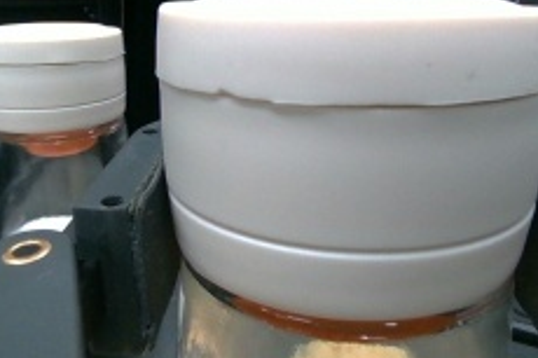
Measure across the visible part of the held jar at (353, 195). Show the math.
Physical span: about 5.0 cm
Edges: (169, 195), (536, 195)
Span in the image = 536 - 169 = 367 px
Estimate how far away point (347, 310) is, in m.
0.062
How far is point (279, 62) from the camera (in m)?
0.054
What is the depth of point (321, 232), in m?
0.059
